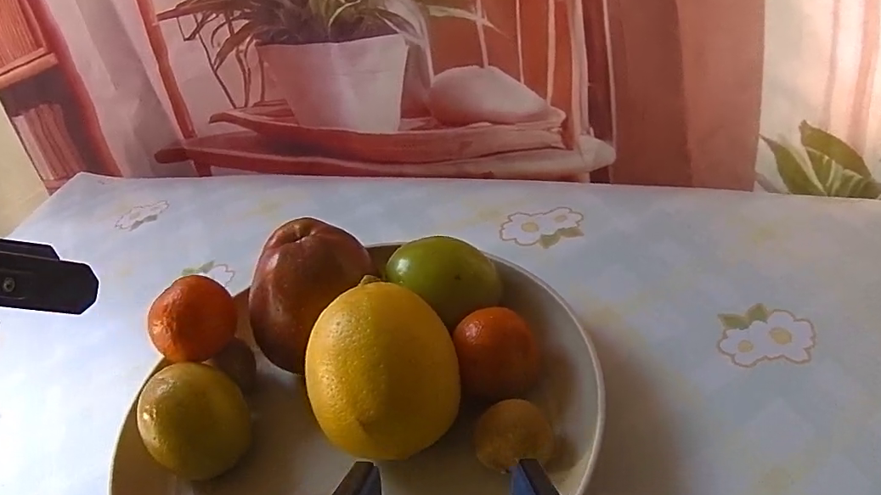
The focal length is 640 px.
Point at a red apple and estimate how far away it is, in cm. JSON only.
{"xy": [306, 293], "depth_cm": 25.1}
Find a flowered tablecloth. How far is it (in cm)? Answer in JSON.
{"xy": [856, 410], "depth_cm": 21.5}
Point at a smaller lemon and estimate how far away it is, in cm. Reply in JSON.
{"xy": [192, 419], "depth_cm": 23.1}
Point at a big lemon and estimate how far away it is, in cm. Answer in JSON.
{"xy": [381, 369], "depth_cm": 20.8}
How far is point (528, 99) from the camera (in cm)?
45.3
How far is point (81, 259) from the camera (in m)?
0.426
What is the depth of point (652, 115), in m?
0.437
